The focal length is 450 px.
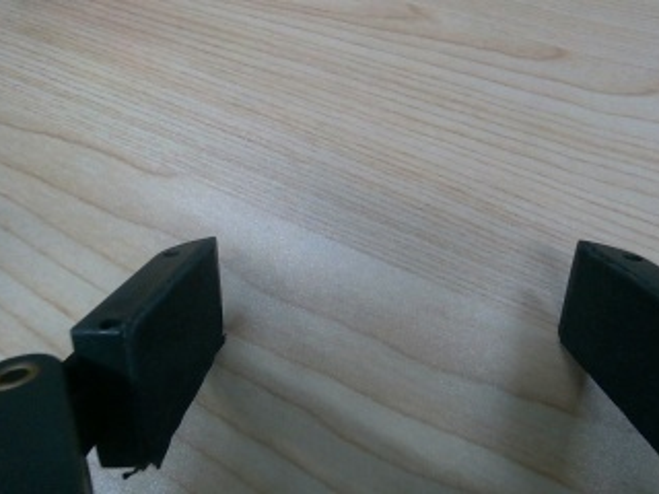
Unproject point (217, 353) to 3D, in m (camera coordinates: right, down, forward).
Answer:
(-0.025, 0.024, 0.101)

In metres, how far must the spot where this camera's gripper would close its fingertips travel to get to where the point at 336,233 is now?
0.015

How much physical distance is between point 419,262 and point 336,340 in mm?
28

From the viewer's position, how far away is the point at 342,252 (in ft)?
0.365

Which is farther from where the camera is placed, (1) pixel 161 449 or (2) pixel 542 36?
(2) pixel 542 36

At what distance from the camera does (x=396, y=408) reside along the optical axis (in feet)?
0.307

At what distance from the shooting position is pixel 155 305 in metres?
0.067

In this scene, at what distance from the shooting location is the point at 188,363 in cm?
7.7

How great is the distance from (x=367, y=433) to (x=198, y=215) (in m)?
0.068

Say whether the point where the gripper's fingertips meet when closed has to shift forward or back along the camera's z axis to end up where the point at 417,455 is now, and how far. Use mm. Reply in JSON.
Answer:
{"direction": "back", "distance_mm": 23}

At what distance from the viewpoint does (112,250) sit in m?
0.114

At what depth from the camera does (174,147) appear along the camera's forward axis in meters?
0.129

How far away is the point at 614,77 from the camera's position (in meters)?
0.136

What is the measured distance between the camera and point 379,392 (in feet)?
0.312

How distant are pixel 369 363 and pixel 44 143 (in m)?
0.112

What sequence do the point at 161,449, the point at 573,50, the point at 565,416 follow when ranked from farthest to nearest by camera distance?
the point at 573,50 > the point at 565,416 > the point at 161,449

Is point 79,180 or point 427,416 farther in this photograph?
point 79,180

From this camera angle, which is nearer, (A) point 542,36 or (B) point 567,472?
(B) point 567,472

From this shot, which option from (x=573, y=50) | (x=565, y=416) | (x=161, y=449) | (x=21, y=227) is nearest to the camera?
(x=161, y=449)

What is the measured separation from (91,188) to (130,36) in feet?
0.206

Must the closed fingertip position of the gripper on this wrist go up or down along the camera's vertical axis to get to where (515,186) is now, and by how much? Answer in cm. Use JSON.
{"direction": "up", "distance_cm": 2.3}

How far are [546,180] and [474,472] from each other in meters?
0.077

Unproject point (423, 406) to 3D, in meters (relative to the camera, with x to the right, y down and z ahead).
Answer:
(0.020, 0.034, 0.093)

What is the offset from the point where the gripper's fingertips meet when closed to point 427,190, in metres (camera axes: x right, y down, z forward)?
(0.013, -0.022, 0.007)

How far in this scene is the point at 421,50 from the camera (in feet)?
0.475

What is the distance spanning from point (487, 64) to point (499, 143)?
0.032 m

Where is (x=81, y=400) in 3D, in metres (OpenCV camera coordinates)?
(-0.034, 0.021, 0.063)
